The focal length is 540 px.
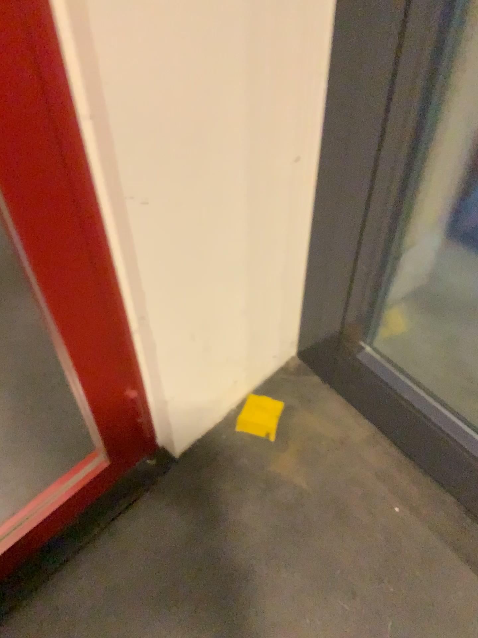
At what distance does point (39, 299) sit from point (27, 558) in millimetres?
654

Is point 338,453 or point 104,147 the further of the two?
point 338,453

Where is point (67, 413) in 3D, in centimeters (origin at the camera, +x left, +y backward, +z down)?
(47, -146, 28)

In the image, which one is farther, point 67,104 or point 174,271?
point 174,271

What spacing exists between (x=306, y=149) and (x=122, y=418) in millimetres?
698

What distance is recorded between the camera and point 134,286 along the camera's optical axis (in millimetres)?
947

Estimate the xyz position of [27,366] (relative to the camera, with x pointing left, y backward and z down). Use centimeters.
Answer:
(62, -158, 16)

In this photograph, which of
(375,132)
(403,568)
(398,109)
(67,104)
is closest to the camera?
(67,104)

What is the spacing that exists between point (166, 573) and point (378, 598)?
46 centimetres

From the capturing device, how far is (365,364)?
1.33m

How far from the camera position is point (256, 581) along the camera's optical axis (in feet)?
3.85

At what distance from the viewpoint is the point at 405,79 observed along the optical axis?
2.83ft

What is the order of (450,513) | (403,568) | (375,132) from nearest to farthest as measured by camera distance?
(375,132) → (403,568) → (450,513)

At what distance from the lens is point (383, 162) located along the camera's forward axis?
0.97 metres

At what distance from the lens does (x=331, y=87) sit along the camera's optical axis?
978mm

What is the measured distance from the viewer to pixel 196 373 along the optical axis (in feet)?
4.06

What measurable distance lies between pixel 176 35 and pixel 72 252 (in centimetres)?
35

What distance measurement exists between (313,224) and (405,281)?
62 centimetres

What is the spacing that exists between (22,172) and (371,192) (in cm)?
63

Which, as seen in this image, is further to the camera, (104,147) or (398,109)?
(398,109)

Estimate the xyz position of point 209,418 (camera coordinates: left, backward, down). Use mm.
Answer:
(76, -1410, 279)

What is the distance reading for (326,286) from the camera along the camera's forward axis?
1.31 m

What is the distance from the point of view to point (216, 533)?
4.08ft
